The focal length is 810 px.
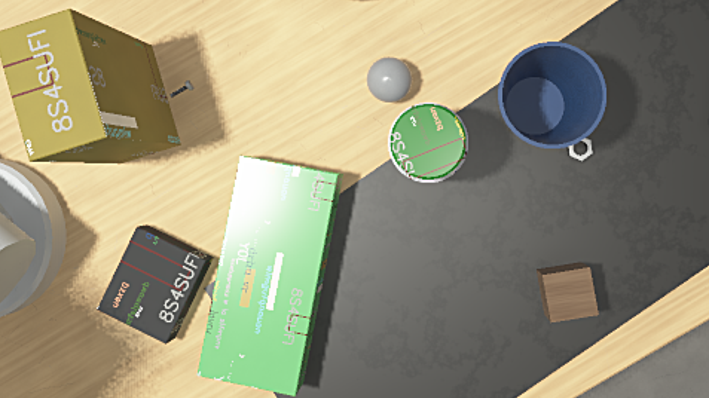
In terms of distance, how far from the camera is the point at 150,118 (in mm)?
676

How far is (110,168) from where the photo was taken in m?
0.746

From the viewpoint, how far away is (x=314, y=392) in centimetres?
73.3

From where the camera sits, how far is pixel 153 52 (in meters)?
0.737

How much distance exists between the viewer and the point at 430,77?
0.716m

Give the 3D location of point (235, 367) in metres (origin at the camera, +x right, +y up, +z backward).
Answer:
(-0.098, -0.139, -0.694)

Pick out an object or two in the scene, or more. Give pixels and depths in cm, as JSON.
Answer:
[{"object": "box", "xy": [155, 284], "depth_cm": 71.7}]

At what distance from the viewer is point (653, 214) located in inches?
27.54

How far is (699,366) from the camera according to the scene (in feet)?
4.409

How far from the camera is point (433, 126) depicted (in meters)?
0.602
